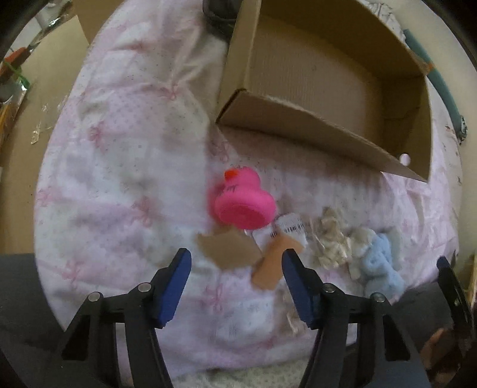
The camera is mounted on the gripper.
If the gripper were lined up over the pink rubber duck but meant to reach the fluffy blue plush, which way should it shift in the image, left or right?
Options: left | right
right

Using the usual image convention with the origin at the top-left corner, which has a smaller row index: the fluffy blue plush or the pink rubber duck?
Options: the pink rubber duck | the fluffy blue plush
the pink rubber duck

If you walked around to the far side and faced the camera, would the pink rubber duck be on your right or left relative to the fluffy blue plush?
Options: right | left
right

To protect a centred gripper from the beige scrunchie, on which side should a bumper pad go, left or right?
Options: right | left
right

Want the beige scrunchie closer to the image centre? Push it from which side, left or right?
Options: right | left
right

